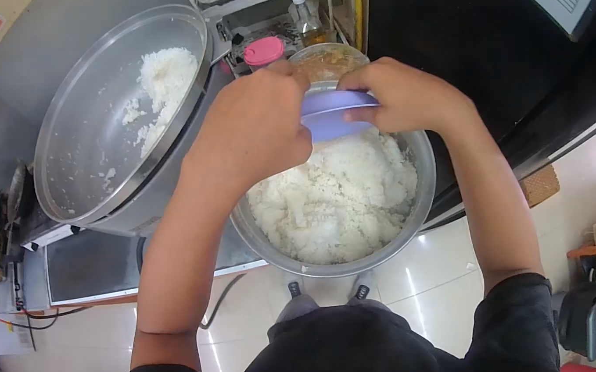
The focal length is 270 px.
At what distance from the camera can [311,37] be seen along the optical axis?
0.69m

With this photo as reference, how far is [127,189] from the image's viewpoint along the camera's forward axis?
1.043ft

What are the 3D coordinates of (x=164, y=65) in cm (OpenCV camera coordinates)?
(-33.0, -29.9, 55.9)

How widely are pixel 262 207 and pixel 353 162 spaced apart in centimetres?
18.6

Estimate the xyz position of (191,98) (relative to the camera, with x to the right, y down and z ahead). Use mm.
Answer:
(-148, -123, 342)

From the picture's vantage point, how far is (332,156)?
0.44 metres

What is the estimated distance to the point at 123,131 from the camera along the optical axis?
62.5cm

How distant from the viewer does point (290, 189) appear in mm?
476

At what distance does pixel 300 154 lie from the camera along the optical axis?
0.22 m

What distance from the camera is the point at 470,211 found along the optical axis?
26.0 centimetres

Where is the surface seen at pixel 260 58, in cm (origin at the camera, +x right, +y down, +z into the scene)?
(-9.9, -33.2, 64.5)

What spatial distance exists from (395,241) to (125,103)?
757mm

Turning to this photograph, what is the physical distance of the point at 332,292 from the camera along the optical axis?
1404 millimetres

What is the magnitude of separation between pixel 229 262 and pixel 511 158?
1.14 meters

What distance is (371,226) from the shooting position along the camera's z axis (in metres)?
0.46

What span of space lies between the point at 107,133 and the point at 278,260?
612 mm
